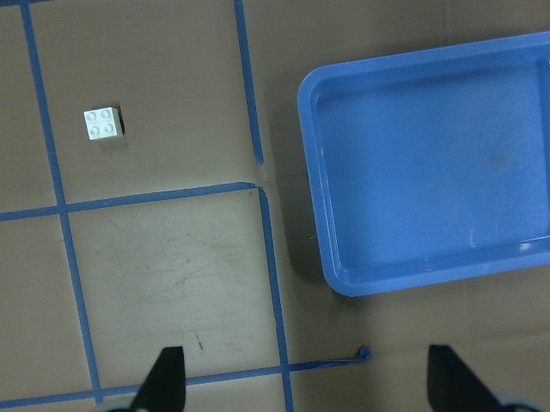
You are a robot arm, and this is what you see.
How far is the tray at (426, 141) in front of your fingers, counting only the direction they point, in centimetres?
33.3 centimetres or so.

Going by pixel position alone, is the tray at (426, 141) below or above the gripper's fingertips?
In the image, the tray at (426, 141) is above the gripper's fingertips.

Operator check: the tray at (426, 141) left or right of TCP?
Right, I think.

